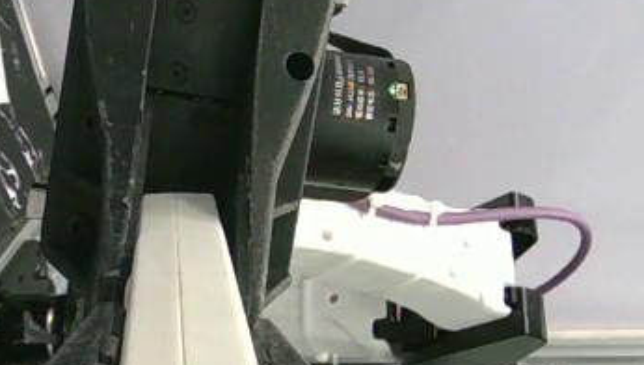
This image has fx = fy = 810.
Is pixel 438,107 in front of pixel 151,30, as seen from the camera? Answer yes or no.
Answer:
no
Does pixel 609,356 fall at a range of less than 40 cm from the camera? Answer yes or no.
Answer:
no
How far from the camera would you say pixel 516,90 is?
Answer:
roughly 80.5 cm
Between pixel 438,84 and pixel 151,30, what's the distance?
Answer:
roughly 62.5 cm
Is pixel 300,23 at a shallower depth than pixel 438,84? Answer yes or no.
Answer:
yes
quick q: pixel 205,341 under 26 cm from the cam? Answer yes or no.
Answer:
yes
